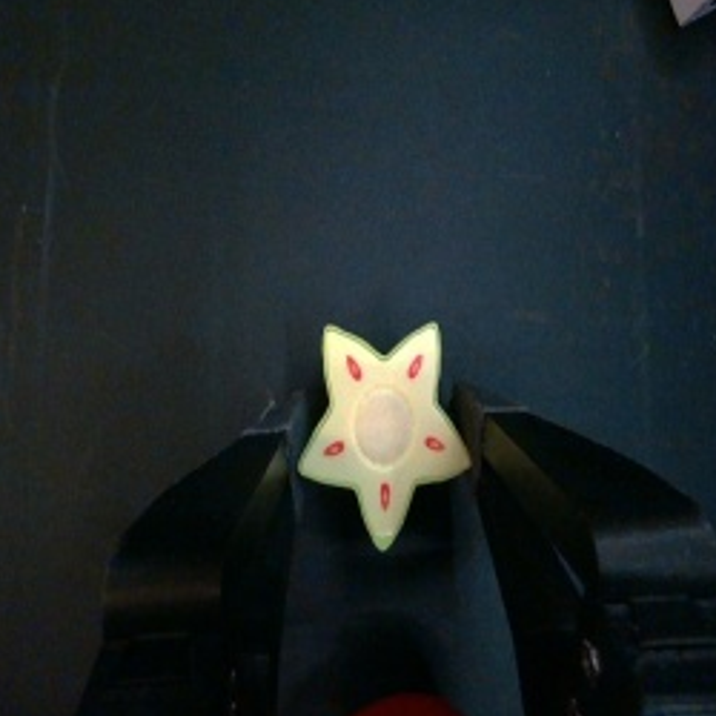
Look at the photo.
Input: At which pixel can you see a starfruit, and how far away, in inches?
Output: column 388, row 433, 4.8 inches
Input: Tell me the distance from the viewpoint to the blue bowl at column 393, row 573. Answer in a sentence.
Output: The camera can't see the blue bowl from here.
